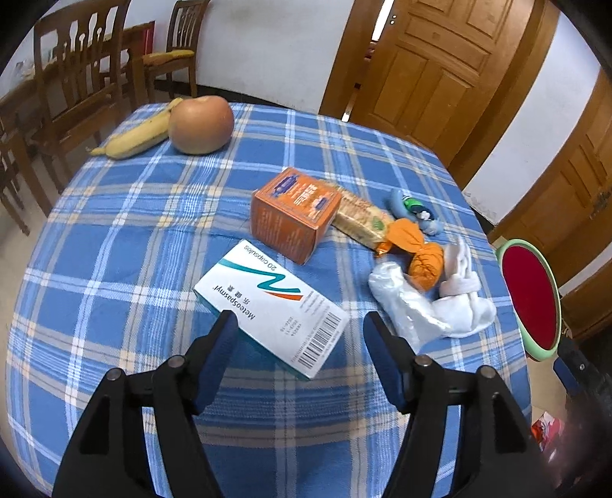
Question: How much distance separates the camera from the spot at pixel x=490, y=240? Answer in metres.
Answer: 1.226 m

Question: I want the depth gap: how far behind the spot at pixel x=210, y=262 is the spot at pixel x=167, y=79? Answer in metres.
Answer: 1.115 m

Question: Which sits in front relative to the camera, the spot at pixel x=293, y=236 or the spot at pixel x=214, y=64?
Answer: the spot at pixel x=293, y=236

